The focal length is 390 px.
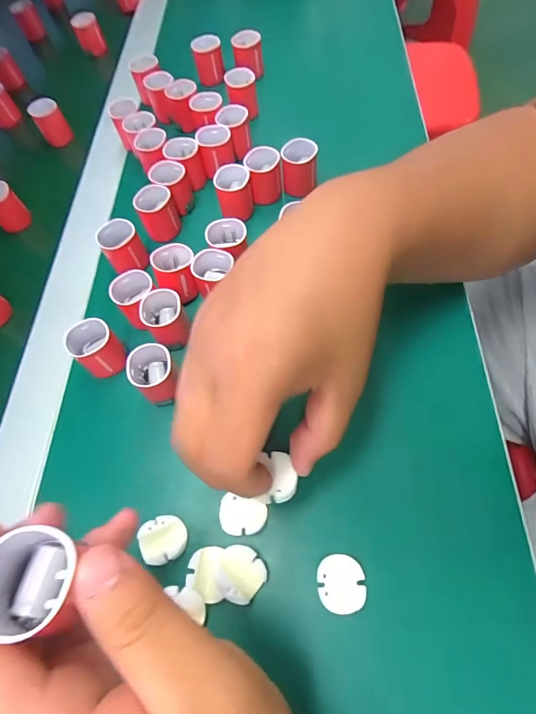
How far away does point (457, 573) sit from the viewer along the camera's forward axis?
226mm

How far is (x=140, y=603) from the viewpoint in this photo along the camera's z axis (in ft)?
0.41

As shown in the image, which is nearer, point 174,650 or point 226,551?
point 174,650

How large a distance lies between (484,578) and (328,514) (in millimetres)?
91

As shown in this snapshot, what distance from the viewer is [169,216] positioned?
32.2cm

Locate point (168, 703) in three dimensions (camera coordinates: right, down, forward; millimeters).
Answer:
(-28, 99, 113)

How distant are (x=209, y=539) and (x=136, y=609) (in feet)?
0.38

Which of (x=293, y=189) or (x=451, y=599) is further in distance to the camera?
(x=293, y=189)

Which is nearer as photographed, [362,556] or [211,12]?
[362,556]

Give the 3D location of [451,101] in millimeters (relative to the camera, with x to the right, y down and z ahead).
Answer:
(481, -672, 1037)

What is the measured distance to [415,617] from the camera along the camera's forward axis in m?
0.22

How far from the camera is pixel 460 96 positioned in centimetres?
105.4

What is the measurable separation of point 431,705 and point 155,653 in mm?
159

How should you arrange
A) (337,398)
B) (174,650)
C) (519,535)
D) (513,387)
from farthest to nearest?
1. (513,387)
2. (519,535)
3. (337,398)
4. (174,650)

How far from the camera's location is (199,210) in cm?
37.1

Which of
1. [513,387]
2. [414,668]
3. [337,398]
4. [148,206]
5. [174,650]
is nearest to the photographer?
[174,650]

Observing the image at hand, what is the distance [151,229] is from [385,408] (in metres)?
0.23

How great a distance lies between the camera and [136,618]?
4.75 inches

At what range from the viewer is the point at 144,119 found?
0.37 meters

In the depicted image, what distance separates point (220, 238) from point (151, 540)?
0.22 meters

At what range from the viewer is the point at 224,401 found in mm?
159

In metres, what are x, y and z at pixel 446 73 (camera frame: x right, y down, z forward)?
(0.432, -0.687, 0.958)

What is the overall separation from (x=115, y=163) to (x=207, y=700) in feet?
1.45
